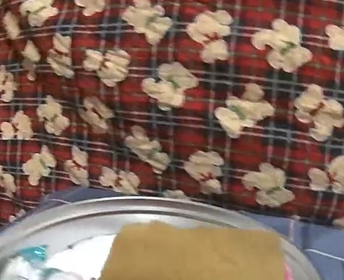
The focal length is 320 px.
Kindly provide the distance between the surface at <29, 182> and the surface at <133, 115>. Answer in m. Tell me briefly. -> Looks like 0.28 m.
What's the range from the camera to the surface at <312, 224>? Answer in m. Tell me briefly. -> Around 0.44 m.
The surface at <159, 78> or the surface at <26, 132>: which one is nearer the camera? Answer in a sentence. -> The surface at <159, 78> is nearer.
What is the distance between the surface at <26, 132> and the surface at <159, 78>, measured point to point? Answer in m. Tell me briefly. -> Somewhere around 0.31 m.
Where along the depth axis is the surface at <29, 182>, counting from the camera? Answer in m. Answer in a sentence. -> The depth is 0.59 m.
